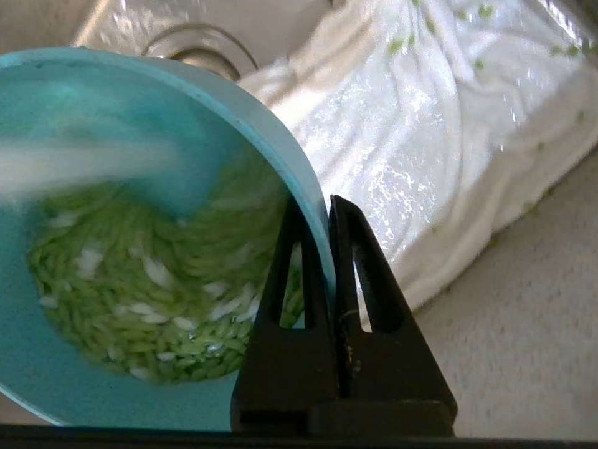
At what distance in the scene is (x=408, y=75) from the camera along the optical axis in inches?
13.47

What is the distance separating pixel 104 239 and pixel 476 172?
1.062 feet

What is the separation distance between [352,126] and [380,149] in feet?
0.111

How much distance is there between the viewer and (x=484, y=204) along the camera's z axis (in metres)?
0.372

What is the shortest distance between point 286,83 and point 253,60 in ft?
0.144

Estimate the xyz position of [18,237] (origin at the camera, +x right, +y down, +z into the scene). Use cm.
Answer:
(-10.7, 0.5, 14.8)

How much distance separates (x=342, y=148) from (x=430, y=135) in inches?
3.13

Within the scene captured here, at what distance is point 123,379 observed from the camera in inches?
6.08

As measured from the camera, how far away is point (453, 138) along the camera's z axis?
36.4 centimetres

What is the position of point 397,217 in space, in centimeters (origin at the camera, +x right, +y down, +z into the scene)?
(9.3, -0.6, 38.7)

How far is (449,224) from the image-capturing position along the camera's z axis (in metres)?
0.376

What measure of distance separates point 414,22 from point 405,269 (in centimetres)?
21.5

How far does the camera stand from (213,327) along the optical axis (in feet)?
0.503

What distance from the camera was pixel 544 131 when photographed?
0.362 meters

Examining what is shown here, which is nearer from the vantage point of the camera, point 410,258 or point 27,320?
point 27,320

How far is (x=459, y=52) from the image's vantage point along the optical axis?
1.122 ft

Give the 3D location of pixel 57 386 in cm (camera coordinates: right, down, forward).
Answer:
(-9.0, 6.0, 14.5)

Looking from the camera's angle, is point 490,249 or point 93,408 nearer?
point 93,408

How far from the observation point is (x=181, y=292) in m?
0.154

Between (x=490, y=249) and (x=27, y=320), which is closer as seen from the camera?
(x=27, y=320)

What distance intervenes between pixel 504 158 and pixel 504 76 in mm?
71
